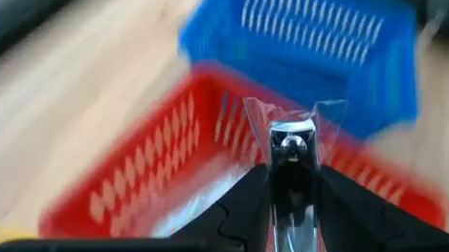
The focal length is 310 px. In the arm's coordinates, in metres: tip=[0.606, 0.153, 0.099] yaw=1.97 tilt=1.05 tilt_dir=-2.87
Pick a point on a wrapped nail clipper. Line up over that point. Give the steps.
Wrapped nail clipper: pixel (291, 158)
Going straight down, the gripper lands at: (294, 180)
Error right in the image ≈ -0.006 m
Error up in the image ≈ -0.003 m
Image right, in the arm's axes = (cos(yaw), sin(yaw)) = (cos(1.97), sin(1.97)) = (-0.389, 0.921)
Image up, in the arm's axes = (-sin(yaw), cos(yaw)) = (-0.921, -0.389)
Move = error right · image right + error up · image up = -0.006 · (-0.389, 0.921) + (-0.003) · (-0.921, -0.389) = (0.005, -0.004) m
New position = tip + move = (0.606, 0.153) + (0.005, -0.004) = (0.611, 0.149) m
Length of the move = √(0.005² + (-0.004)²) = 0.006 m
Lined up before moving (within 0.02 m)? 0.006 < 0.02, so yes
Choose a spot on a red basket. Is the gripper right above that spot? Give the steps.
Red basket: pixel (164, 167)
Going straight down, the gripper lands at: (294, 180)
Error right in the image ≈ -0.055 m
Error up in the image ≈ 0.039 m
Image right, in the arm's axes = (cos(yaw), sin(yaw)) = (cos(1.97), sin(1.97)) = (-0.389, 0.921)
Image up, in the arm's axes = (-sin(yaw), cos(yaw)) = (-0.921, -0.389)
Move = error right · image right + error up · image up = -0.055 · (-0.389, 0.921) + 0.039 · (-0.921, -0.389) = (-0.015, -0.066) m
New position = tip + move = (0.606, 0.153) + (-0.015, -0.066) = (0.591, 0.087) m
Length of the move = √((-0.015)² + (-0.066)²) = 0.068 m
Lined up (within 0.02 m)? 0.068 ≥ 0.02, so no
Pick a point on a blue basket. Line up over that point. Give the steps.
Blue basket: pixel (303, 33)
Going straight down, the gripper lands at: (294, 180)
Error right in the image ≈ 0.034 m
Error up in the image ≈ 0.179 m
Image right, in the arm's axes = (cos(yaw), sin(yaw)) = (cos(1.97), sin(1.97)) = (-0.389, 0.921)
Image up, in the arm's axes = (-sin(yaw), cos(yaw)) = (-0.921, -0.389)
Move = error right · image right + error up · image up = 0.034 · (-0.389, 0.921) + 0.179 · (-0.921, -0.389) = (-0.178, -0.038) m
New position = tip + move = (0.606, 0.153) + (-0.178, -0.038) = (0.428, 0.115) m
Length of the move = √((-0.178)² + (-0.038)²) = 0.182 m
Lined up before moving (within 0.02 m)? 0.182 ≥ 0.02, so no
